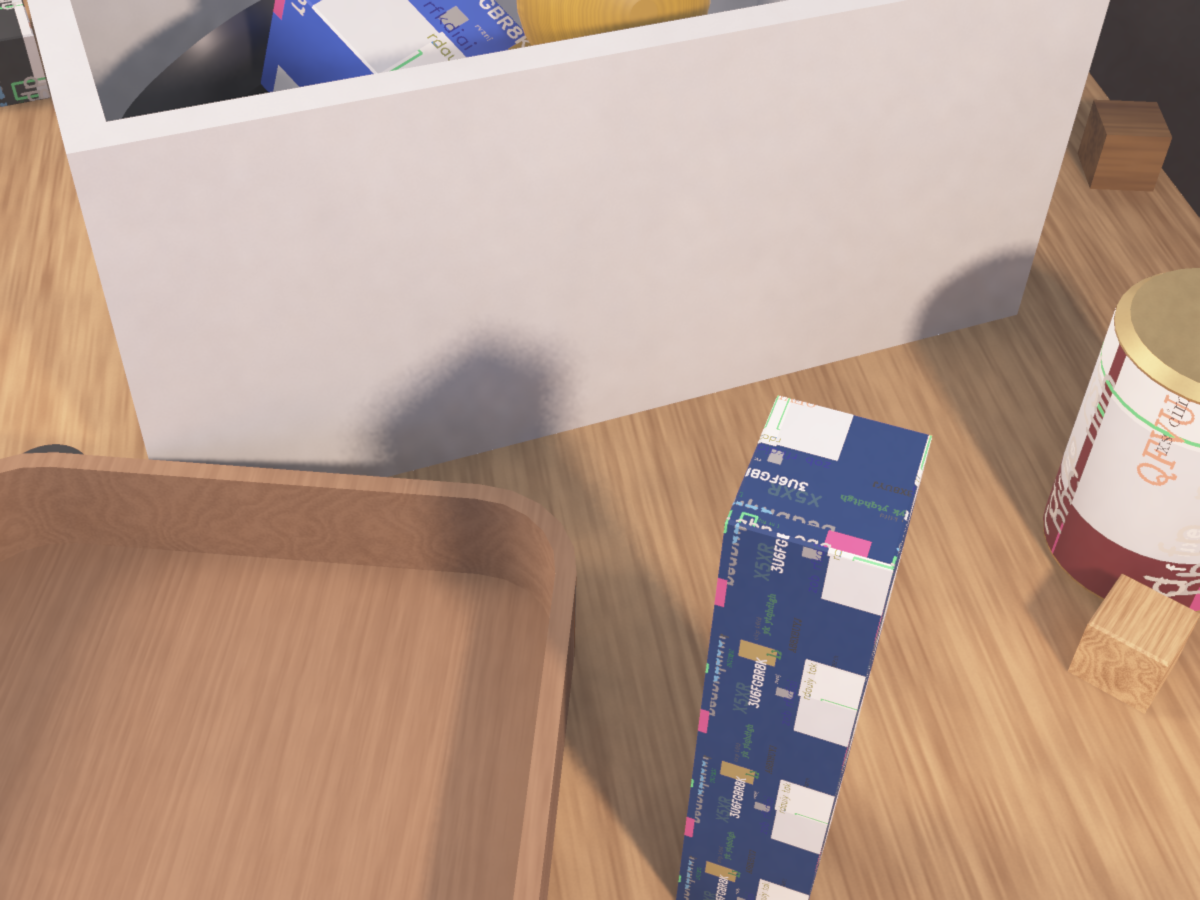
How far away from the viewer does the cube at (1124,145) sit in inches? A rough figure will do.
28
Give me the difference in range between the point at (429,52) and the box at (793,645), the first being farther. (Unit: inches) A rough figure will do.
8
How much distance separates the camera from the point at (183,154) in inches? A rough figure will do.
18
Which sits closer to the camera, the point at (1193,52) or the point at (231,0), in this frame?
point at (231,0)
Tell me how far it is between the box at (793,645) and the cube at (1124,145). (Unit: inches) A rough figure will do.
18
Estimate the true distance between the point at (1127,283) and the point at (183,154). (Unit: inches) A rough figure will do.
17
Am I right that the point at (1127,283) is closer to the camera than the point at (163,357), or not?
No
